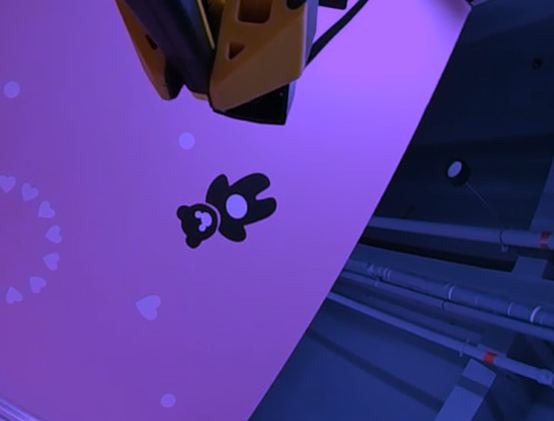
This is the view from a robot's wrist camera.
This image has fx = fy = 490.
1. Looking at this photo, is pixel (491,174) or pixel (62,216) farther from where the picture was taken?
Probably pixel (491,174).
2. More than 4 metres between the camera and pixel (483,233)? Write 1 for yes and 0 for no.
0
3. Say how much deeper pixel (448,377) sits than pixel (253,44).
Depth difference is 2.37 metres.
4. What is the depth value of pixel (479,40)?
About 3.39 metres.
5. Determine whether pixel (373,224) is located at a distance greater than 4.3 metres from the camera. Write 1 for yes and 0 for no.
0
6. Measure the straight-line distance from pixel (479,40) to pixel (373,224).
The distance is about 1.77 metres.
